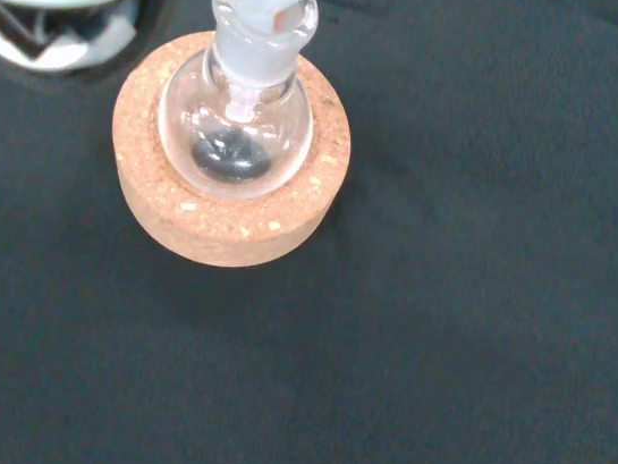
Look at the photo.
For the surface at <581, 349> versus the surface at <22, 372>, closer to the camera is the surface at <22, 372>.
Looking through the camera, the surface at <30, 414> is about 21.4 cm away.
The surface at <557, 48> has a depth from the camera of 30.8 cm.
